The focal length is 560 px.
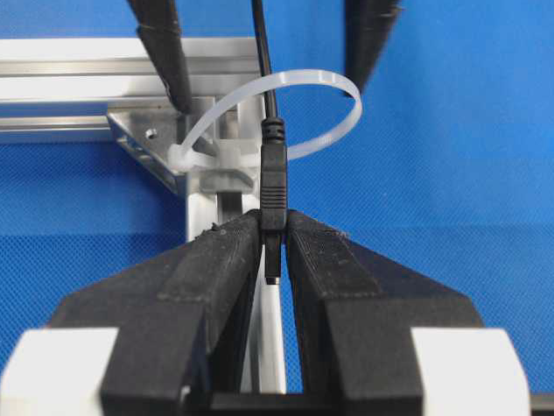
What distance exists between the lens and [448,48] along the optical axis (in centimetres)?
26.2

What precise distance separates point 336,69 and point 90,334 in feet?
0.67

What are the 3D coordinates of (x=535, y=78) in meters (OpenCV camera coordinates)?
(0.119, -0.060, 0.258)

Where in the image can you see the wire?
(273, 177)

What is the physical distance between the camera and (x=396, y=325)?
0.07 metres

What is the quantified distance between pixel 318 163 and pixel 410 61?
2.84 inches

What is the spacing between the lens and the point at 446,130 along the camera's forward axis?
0.787 ft

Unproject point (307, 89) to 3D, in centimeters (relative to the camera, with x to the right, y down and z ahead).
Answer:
(1.3, -5.2, 24.4)

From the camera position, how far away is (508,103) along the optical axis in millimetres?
249

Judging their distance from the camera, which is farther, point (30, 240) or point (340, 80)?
point (30, 240)

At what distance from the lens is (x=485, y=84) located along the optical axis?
25.4 cm

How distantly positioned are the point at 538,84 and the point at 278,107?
0.398 feet

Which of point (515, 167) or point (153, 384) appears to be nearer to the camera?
point (153, 384)

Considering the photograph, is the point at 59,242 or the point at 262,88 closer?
the point at 262,88

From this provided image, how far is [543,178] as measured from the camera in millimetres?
233

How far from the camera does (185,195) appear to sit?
0.655 ft

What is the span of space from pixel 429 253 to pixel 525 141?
73 millimetres

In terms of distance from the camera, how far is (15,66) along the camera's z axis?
21.1 centimetres
